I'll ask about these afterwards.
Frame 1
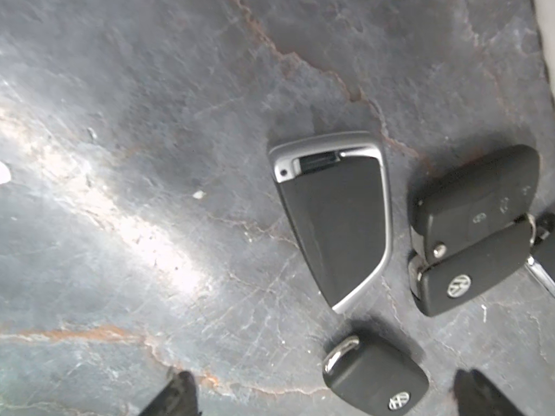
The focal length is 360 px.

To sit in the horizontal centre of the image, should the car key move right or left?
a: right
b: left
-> b
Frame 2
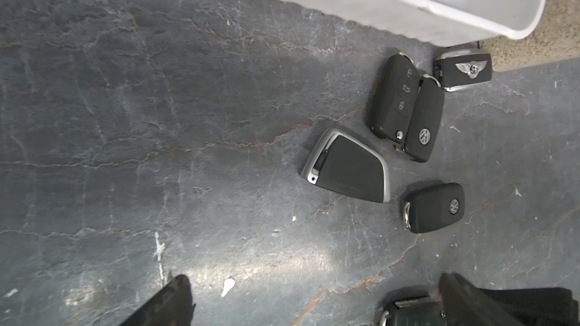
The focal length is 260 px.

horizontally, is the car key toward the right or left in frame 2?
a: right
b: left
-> a
